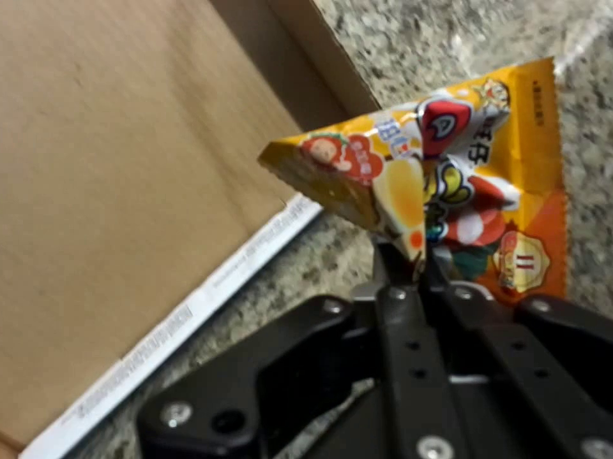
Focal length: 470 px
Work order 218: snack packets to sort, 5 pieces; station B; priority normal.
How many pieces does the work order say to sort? The work order says to sort 5 pieces.
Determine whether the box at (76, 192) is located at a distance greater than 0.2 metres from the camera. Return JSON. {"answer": true}
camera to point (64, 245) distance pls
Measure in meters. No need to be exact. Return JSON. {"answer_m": 0.28}
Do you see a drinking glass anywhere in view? No, there is no drinking glass in view.
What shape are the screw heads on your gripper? The screw heads are round.
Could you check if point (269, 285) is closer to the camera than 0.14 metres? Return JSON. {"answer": false}
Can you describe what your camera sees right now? My black gripper is at a shiny orange and yellow snack packet with cartoon pictures on it. To the left is an open brown cardboard box with a white printed strip along one edge. Everything is on a speckled, stone-like surface.
